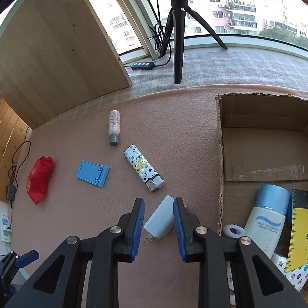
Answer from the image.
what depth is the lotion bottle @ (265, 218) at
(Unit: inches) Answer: 4.2 inches.
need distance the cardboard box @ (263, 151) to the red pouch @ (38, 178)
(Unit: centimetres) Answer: 44.2 centimetres.
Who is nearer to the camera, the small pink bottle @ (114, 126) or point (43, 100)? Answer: The small pink bottle @ (114, 126).
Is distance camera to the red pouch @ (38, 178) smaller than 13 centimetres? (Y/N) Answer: N.
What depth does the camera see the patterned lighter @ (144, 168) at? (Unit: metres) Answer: 0.205 metres.
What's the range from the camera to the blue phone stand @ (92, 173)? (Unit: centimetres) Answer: 24.6 centimetres.
